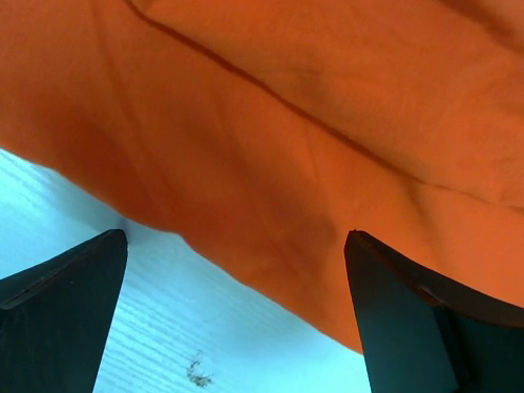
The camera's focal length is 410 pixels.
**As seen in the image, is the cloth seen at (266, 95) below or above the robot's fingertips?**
above

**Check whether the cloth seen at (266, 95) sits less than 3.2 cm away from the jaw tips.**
no

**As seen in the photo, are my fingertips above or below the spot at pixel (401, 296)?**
above

